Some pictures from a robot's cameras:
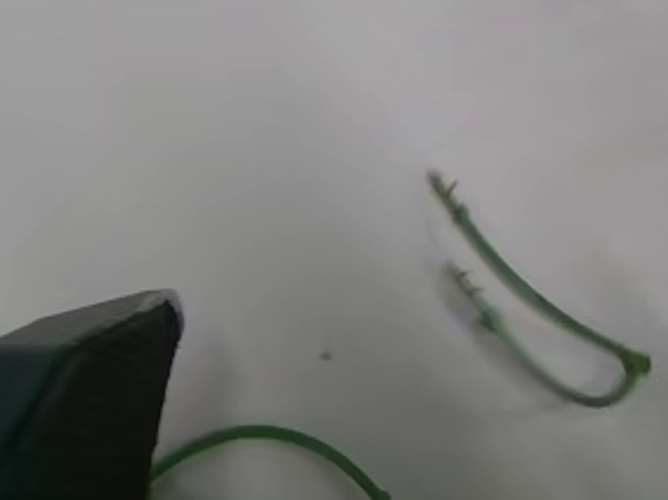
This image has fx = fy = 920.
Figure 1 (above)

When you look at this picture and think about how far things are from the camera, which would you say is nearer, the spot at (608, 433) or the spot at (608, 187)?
spot at (608, 433)

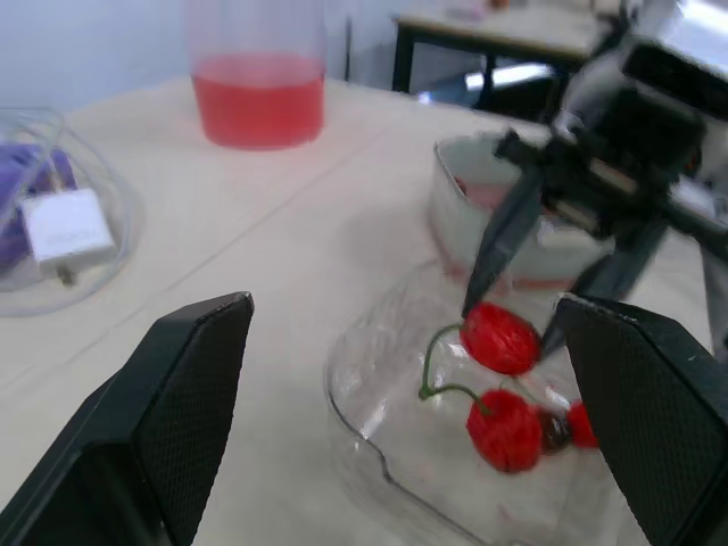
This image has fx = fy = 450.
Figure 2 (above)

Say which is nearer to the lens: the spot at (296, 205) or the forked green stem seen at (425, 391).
forked green stem seen at (425, 391)

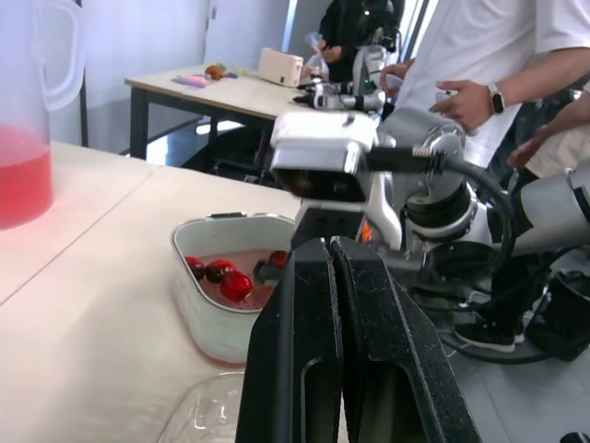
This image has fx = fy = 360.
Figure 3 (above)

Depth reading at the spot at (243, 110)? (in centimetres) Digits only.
115.7

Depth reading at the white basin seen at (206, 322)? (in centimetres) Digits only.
30.1

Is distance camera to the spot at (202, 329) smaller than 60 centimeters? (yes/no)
Yes.

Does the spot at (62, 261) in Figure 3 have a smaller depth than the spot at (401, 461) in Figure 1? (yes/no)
No.

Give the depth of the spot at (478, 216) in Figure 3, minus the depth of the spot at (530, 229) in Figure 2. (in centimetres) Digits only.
14.5

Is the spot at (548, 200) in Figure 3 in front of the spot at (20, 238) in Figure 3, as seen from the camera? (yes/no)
Yes.

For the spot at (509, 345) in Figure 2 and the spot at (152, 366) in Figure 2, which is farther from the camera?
spot at (509, 345) in Figure 2

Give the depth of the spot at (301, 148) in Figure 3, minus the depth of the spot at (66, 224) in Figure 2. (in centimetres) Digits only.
-21.2

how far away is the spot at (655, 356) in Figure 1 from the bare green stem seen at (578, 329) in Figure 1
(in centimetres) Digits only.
1.5

